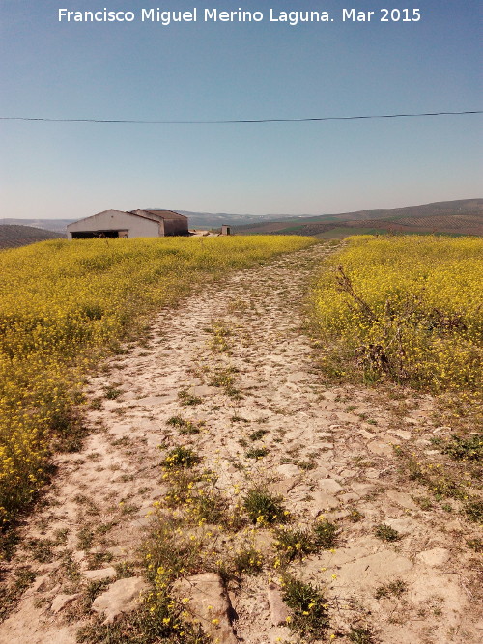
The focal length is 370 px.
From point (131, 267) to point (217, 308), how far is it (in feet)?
24.1

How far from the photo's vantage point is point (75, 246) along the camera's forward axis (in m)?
25.3

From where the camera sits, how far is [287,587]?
2.87 meters

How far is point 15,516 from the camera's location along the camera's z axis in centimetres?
376

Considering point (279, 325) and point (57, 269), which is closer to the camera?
point (279, 325)

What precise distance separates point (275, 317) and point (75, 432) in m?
6.66

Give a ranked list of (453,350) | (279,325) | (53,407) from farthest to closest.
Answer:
(279,325), (453,350), (53,407)

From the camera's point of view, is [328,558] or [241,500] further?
[241,500]

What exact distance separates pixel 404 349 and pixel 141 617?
19.6ft

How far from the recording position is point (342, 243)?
101ft

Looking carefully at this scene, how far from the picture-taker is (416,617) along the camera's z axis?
2562 mm

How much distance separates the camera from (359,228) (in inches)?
2247

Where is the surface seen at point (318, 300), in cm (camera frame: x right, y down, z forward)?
(231, -64, 1109)

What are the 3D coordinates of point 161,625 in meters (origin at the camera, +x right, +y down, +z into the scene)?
(-0.57, 2.18, 2.65)

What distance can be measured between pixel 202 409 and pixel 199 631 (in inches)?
126

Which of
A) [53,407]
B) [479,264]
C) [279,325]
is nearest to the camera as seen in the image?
[53,407]

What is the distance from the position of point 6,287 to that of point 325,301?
36.4ft

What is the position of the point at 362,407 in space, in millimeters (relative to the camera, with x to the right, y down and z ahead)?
(1835, 1302, 5578)

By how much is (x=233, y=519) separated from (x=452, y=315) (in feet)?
23.2

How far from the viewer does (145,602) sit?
2.79 metres

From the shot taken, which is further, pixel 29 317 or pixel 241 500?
pixel 29 317

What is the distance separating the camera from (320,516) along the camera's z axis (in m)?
3.56

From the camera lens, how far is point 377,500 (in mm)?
3734
